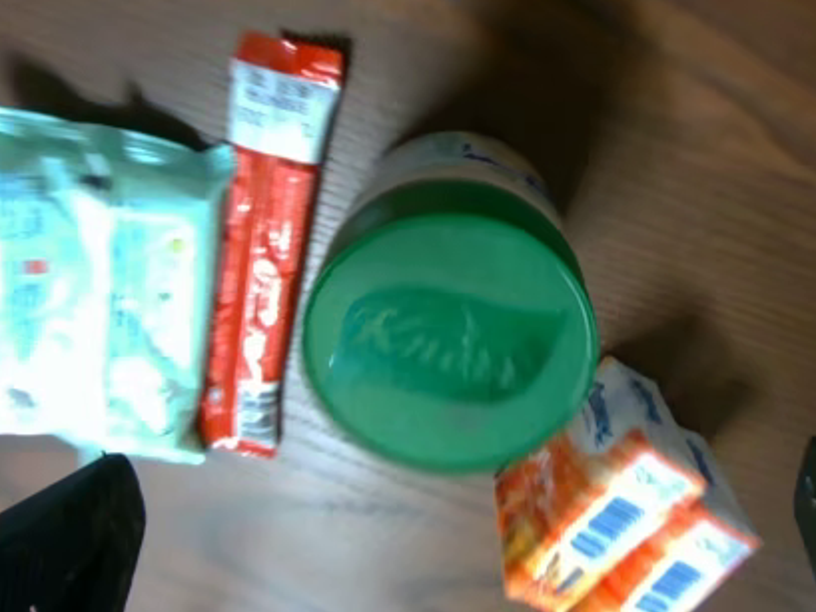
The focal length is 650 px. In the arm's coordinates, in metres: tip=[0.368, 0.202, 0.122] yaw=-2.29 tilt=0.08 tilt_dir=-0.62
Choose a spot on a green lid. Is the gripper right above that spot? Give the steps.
Green lid: pixel (449, 345)
Where the gripper would land: (457, 348)
Error right in the image ~ -0.002 m
Error up in the image ~ 0.001 m
Image right, in the arm's axes = (cos(yaw), sin(yaw)) = (cos(-2.29), sin(-2.29)) = (-0.659, -0.752)
Image up, in the arm's axes = (-sin(yaw), cos(yaw)) = (0.752, -0.659)
Move = error right * image right + error up * image up = -0.002 * (-0.659, -0.752) + 0.001 * (0.752, -0.659) = (0.002, 0.001) m
Target = tip + move = (0.368, 0.202) + (0.002, 0.001) = (0.370, 0.203) m
Length of the move = sqrt(0.002**2 + 0.001**2) = 0.002 m
Lined up (within 0.02 m)? 0.002 < 0.02, so yes
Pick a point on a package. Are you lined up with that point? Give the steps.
Package: pixel (286, 72)
Where the gripper would land: (457, 348)
Error right in the image ~ -0.052 m
Error up in the image ~ 0.054 m
Image right, in the arm's axes = (cos(yaw), sin(yaw)) = (cos(-2.29), sin(-2.29)) = (-0.659, -0.752)
Image up, in the arm's axes = (-sin(yaw), cos(yaw)) = (0.752, -0.659)
Move = error right * image right + error up * image up = -0.052 * (-0.659, -0.752) + 0.054 * (0.752, -0.659) = (0.075, 0.004) m
Target = tip + move = (0.368, 0.202) + (0.075, 0.004) = (0.443, 0.206) m
Length of the move = sqrt(0.075**2 + 0.004**2) = 0.075 m
Lined up (within 0.02 m)? 0.075 >= 0.02, so no
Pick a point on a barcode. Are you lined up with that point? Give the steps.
Barcode: pixel (617, 517)
Where the gripper would land: (457, 348)
Error right in the image ~ 0.048 m
Error up in the image ~ -0.075 m
Image right, in the arm's axes = (cos(yaw), sin(yaw)) = (cos(-2.29), sin(-2.29)) = (-0.659, -0.752)
Image up, in the arm's axes = (-sin(yaw), cos(yaw)) = (0.752, -0.659)
Move = error right * image right + error up * image up = 0.048 * (-0.659, -0.752) + (-0.075) * (0.752, -0.659) = (-0.088, 0.013) m
Target = tip + move = (0.368, 0.202) + (-0.088, 0.013) = (0.280, 0.215) m
Length of the move = sqrt((-0.088)**2 + 0.013**2) = 0.089 m
Lined up (within 0.02 m)? 0.089 >= 0.02, so no
